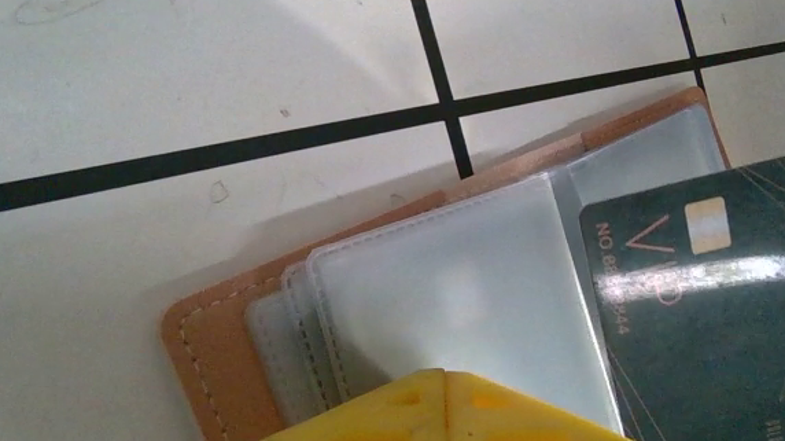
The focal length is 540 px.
(1) Find the left/right offset of the black card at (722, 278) relative to the tips of the gripper. Measure in m. Number only. Count right as positive.
Solution: +0.060
(2) My hand camera: how far up or down to the black card from my aim in m? Number only. Count down as positive.
Solution: -0.007
(3) Along the tool's pointing axis, how far past the tip is the black card in m? Number only.
Solution: 0.027
